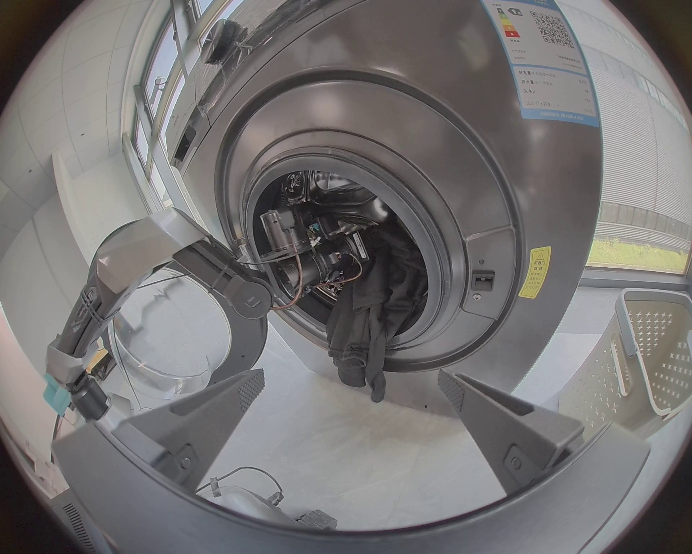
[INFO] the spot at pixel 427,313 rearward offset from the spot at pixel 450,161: 10 centimeters
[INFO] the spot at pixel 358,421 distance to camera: 46 centimeters
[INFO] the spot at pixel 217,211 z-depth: 28 centimeters
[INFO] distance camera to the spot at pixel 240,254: 34 centimeters
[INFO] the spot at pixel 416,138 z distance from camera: 11 centimeters
